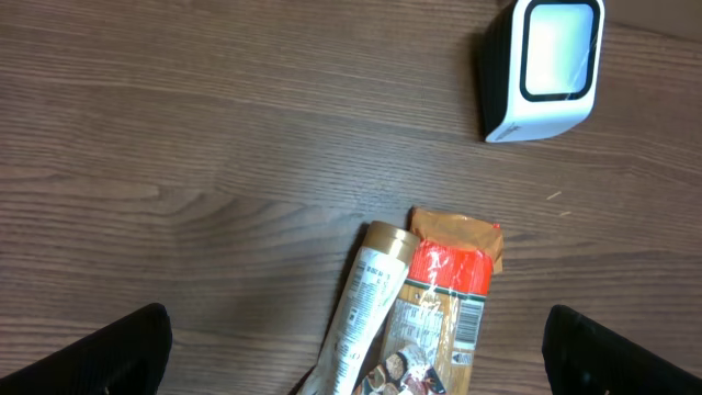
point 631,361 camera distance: 6.7 centimeters.
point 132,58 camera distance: 32.6 centimeters.
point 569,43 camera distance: 30.4 centimeters.
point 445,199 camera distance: 36.3 centimeters.
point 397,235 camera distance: 30.6 centimeters.
